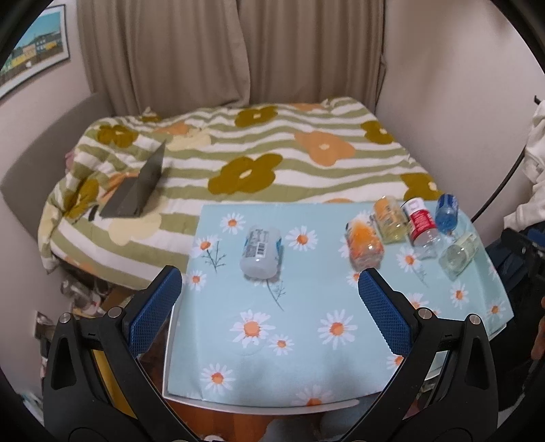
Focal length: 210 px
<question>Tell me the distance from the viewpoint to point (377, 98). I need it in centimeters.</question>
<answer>Somewhere near 128.0 cm.</answer>
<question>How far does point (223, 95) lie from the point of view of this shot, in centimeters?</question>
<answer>Looks like 127.8 cm.</answer>
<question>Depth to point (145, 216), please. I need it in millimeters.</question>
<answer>Looks like 695 mm.</answer>
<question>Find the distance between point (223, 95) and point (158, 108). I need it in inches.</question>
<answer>Estimated: 22.6 in.</answer>
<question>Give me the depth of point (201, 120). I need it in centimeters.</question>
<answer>118.0 cm.</answer>
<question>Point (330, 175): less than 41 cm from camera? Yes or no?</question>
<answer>No.</answer>
